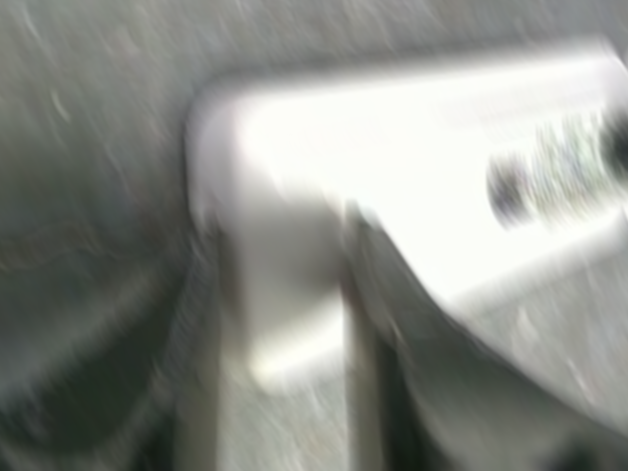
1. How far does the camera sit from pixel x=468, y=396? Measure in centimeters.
Approx. 8.4 centimeters
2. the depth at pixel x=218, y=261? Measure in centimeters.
Approx. 12.9 centimeters
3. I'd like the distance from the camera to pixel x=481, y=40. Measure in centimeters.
Approx. 21.0 centimeters
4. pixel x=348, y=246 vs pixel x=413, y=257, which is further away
Pixel x=413, y=257
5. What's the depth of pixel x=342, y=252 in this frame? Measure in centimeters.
Approx. 15.8 centimeters
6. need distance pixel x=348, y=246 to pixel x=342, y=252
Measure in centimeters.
Approx. 1.1 centimeters
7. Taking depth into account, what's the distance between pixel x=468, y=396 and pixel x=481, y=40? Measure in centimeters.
Approx. 14.1 centimeters
